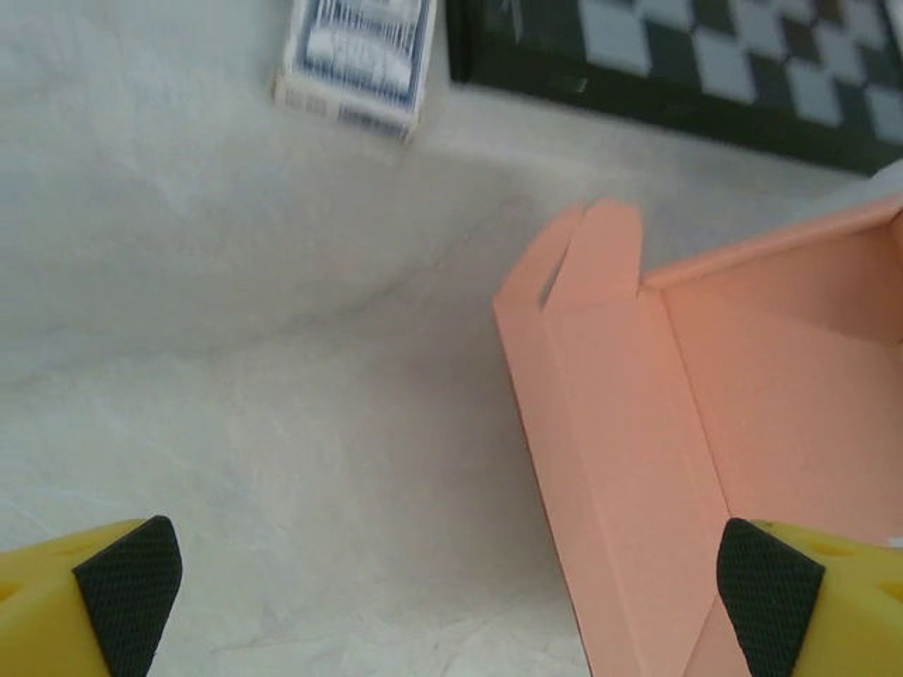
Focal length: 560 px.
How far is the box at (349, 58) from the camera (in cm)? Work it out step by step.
True span ≈ 6.4 cm
Edges: (285, 48), (426, 71)
Apparent span = √((426 - 285)² + (71 - 48)²) = 143 px
Distance = focal length × true span / apparent span = 560 × 6.4 / 143 = 25.1 cm
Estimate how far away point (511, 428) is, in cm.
25.3
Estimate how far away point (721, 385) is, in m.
0.256
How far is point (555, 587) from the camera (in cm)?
24.2
